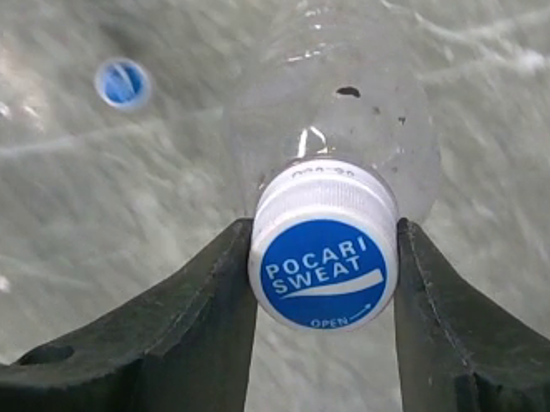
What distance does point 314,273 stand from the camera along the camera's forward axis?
128mm

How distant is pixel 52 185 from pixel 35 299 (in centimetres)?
7.2

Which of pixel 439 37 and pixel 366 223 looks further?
pixel 439 37

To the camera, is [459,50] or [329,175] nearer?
[329,175]

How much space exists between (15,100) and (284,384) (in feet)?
0.802

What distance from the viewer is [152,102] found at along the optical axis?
409mm

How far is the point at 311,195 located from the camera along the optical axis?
128mm

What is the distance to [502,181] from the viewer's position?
0.418 m

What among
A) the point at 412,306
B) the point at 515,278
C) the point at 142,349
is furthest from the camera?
the point at 515,278

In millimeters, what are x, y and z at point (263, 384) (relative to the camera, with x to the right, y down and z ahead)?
(-6, 115, 436)

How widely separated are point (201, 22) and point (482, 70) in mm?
181

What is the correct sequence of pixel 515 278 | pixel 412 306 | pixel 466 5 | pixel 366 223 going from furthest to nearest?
1. pixel 515 278
2. pixel 466 5
3. pixel 366 223
4. pixel 412 306

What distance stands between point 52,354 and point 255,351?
36.2 cm

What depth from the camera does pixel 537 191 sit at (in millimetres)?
419

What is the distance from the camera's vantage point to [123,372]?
69mm

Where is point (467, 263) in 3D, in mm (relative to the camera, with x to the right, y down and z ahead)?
(128, 38, 426)

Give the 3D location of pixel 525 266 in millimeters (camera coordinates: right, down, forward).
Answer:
(168, 41, 426)

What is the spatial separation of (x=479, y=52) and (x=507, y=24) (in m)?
0.026

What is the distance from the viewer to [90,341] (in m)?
0.085

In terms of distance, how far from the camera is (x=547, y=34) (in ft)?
1.323

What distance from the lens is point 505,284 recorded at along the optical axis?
42.8 cm

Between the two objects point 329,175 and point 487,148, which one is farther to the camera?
point 487,148

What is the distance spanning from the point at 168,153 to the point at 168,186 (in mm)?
21
